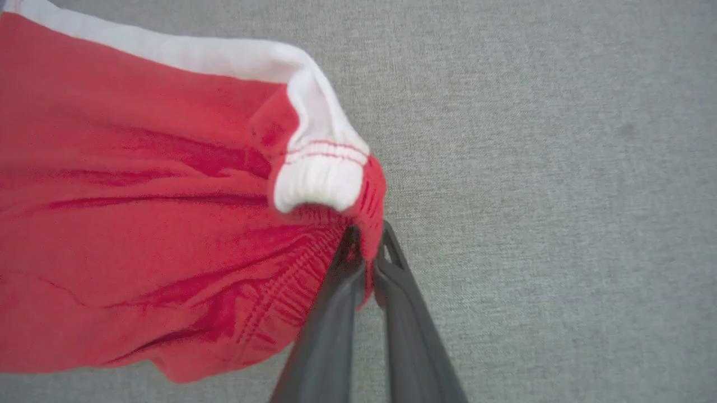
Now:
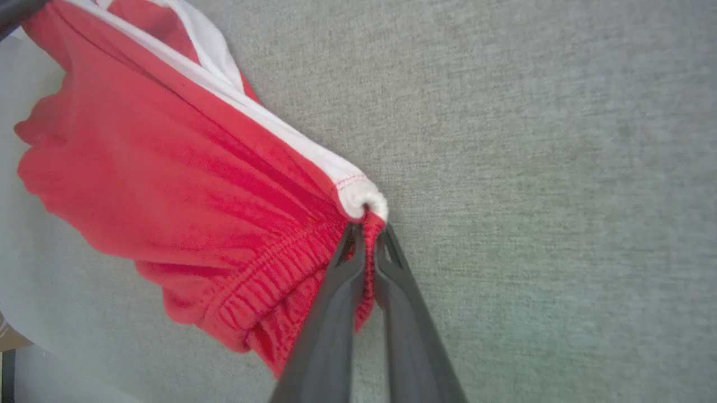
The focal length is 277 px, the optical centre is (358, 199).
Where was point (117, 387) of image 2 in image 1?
out of view
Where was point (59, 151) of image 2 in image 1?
out of view
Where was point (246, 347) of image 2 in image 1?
out of view
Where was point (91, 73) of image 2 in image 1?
out of view
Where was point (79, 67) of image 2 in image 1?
out of view
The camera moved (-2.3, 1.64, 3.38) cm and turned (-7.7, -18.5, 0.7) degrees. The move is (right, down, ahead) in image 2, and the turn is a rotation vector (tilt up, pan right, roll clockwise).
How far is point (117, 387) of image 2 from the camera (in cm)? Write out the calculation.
Same point in image 1: out of view, so can't triangulate
Estimated depth ≈ 21.4 cm
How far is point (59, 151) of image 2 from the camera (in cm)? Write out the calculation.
Same point in image 1: out of view, so can't triangulate
Estimated depth ≈ 18.9 cm
